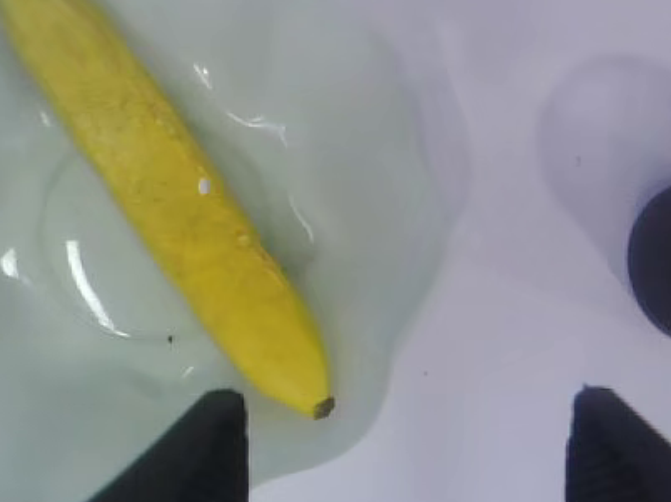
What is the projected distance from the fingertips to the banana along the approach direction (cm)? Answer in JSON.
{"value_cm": 19.4}

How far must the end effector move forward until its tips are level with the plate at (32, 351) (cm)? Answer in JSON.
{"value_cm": 18.8}

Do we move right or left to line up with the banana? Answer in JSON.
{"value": "left"}

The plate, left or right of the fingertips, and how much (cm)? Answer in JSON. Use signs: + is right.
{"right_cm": -14.7}

